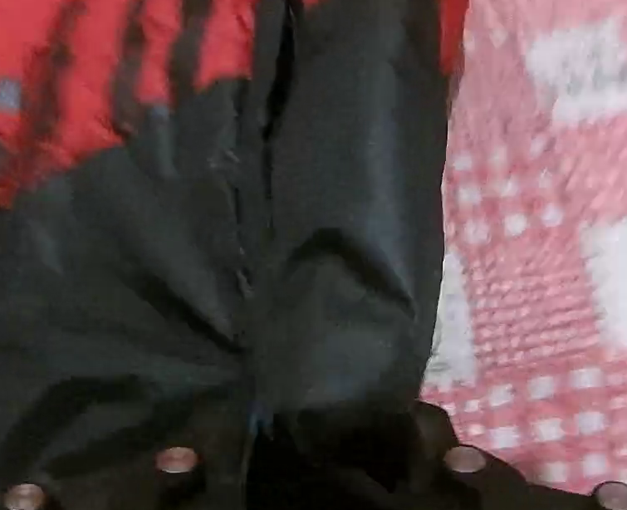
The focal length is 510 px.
The picture puts the surface at (583, 217) at a depth of one hundred fifty millimetres.
In this image, the depth of the surface at (248, 203) is roughly one hundred sixty-two millimetres.
The surface at (130, 144) appears at a camera distance of one hundred ninety-one millimetres.
